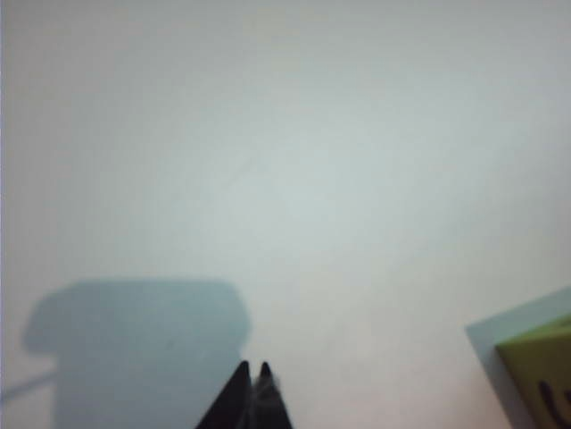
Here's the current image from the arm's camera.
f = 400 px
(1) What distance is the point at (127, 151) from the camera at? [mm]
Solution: 194 mm.
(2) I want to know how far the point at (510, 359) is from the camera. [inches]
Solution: 5.9 in.
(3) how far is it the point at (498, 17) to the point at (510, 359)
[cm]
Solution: 18.1 cm.
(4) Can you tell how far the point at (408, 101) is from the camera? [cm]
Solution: 20.4 cm.
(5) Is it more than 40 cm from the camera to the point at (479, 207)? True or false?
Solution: False.
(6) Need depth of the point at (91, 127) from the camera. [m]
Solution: 0.200 m.
